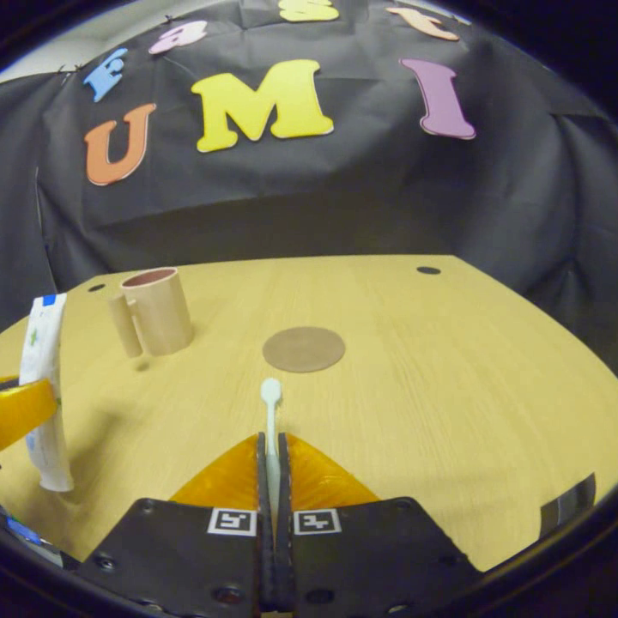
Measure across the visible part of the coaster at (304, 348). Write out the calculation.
Physical size ≈ 9.7 cm
Edge pixels: (262, 349), (345, 349)
Size in pixels = 345 - 262 = 83 px
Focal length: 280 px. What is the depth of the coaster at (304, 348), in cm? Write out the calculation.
Depth = focal length * physical size / size in pixels = 280 * 9.7 / 83 = 32.7 cm
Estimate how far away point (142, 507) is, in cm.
6.0
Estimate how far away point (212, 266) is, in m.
0.730
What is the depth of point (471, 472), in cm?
13.1
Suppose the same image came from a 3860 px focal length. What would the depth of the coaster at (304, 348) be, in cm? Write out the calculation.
Depth = focal length * physical size / size in pixels = 3860 * 9.7 / 83 = 451.1 cm
